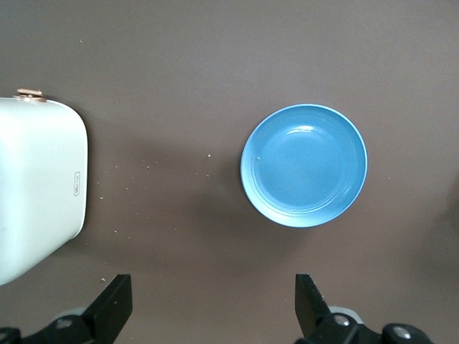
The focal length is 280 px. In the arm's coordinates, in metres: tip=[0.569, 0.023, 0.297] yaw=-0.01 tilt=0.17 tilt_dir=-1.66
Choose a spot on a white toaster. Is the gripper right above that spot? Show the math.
White toaster: at (44, 137)
Spot straight below the gripper: (227, 165)
Gap right in the picture: about -0.222 m
Gap up in the picture: about 0.065 m
Picture right, in the arm's axes = (cos(yaw), sin(yaw)) = (cos(-0.01), sin(-0.01)) = (1.000, -0.010)
Picture up, in the arm's axes = (-sin(yaw), cos(yaw)) = (0.010, 1.000)
Move = gap right * picture right + gap up * picture up = -0.222 * (1.000, -0.010) + 0.065 * (0.010, 1.000) = (-0.221, 0.067) m
Target = tip + move = (0.569, 0.023) + (-0.221, 0.067) = (0.348, 0.090) m
Distance to move = sqrt((-0.221)^2 + 0.067^2) = 0.231 m
Lined up (within 0.02 m)? 0.231 >= 0.02, so no
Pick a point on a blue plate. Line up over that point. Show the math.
Blue plate: at (303, 164)
Spot straight below the gripper: (227, 165)
Gap right in the picture: about 0.123 m
Gap up in the picture: about 0.000 m
Picture right, in the arm's axes = (cos(yaw), sin(yaw)) = (cos(-0.01), sin(-0.01)) = (1.000, -0.010)
Picture up, in the arm's axes = (-sin(yaw), cos(yaw)) = (0.010, 1.000)
Move = gap right * picture right + gap up * picture up = 0.123 * (1.000, -0.010) + 0.000 * (0.010, 1.000) = (0.123, -0.001) m
Target = tip + move = (0.569, 0.023) + (0.123, -0.001) = (0.692, 0.022) m
Distance to move = sqrt(0.123^2 + (-0.001)^2) = 0.123 m
Lined up before moving (within 0.02 m)? 0.123 >= 0.02, so no
